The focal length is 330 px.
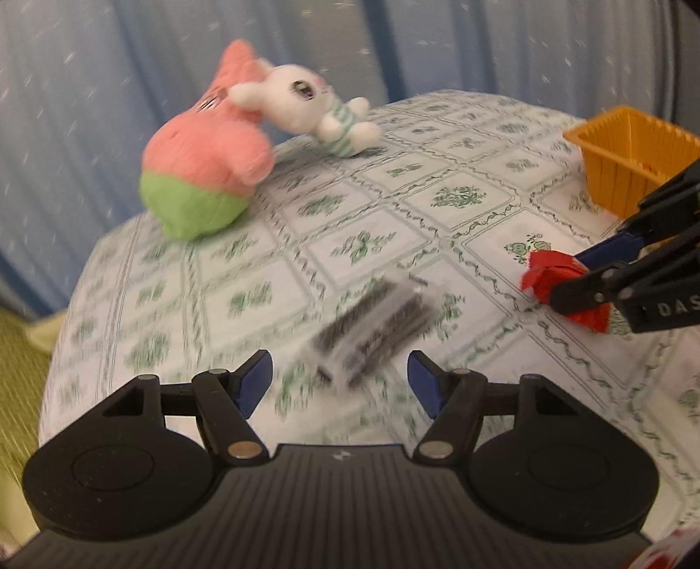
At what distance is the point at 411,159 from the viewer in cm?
36.1

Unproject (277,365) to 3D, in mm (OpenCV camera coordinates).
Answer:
(-40, 56, 200)

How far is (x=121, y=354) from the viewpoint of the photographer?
0.238 m

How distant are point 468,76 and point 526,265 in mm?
687

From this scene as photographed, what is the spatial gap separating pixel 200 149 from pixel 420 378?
28.4 cm

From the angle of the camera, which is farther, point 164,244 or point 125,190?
point 125,190

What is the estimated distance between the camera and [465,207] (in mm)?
270

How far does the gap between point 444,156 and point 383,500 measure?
37.0 cm

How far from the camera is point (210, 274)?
288 mm

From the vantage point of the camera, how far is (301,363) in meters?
0.197

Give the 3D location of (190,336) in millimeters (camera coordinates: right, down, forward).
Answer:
(-118, 47, 235)

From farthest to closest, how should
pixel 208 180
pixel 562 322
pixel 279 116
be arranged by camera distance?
pixel 279 116 → pixel 208 180 → pixel 562 322

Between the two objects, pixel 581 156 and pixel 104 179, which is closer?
pixel 581 156

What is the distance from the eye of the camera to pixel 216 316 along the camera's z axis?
24.5cm

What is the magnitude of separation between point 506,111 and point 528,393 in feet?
1.691

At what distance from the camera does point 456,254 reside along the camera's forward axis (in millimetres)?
232

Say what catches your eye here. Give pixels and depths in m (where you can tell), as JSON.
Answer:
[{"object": "counter", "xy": [263, 285], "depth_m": 0.259}, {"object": "white bunny plush", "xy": [315, 110], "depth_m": 0.344}, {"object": "orange basket", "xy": [630, 162]}]

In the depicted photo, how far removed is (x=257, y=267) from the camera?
0.278m
